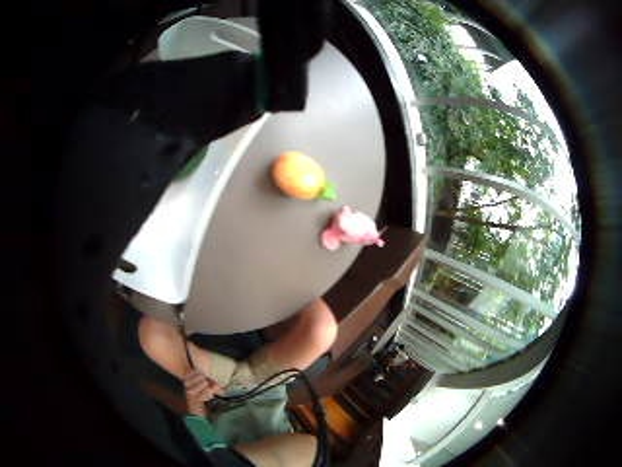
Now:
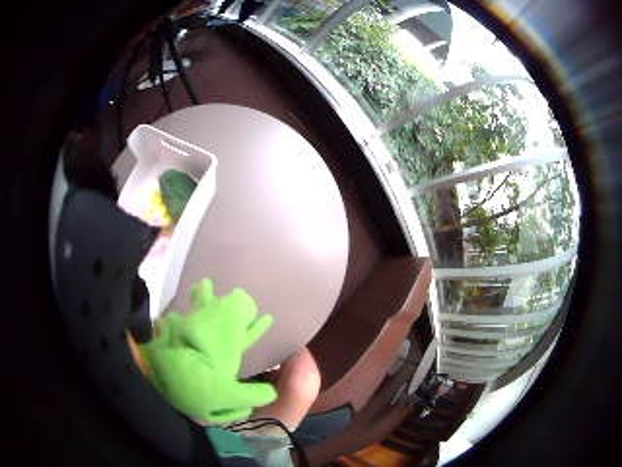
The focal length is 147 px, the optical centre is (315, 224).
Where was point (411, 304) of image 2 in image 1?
[401, 275]
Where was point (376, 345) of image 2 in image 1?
[367, 303]
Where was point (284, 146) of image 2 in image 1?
[342, 87]
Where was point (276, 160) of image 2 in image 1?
[333, 100]
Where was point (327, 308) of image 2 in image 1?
[345, 264]
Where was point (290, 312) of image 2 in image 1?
[316, 266]
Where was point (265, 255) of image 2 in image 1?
[305, 206]
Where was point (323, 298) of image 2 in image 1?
[344, 255]
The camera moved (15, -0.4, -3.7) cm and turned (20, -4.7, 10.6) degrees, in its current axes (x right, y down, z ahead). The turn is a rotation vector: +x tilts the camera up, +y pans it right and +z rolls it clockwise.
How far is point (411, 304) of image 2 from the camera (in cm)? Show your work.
Same point in image 1: (401, 275)
Lens distortion: too large to triangulate
Estimated depth ~ 72.8 cm
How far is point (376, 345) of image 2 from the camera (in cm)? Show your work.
Same point in image 1: (367, 303)
Lens distortion: too large to triangulate
Estimated depth ~ 58.4 cm
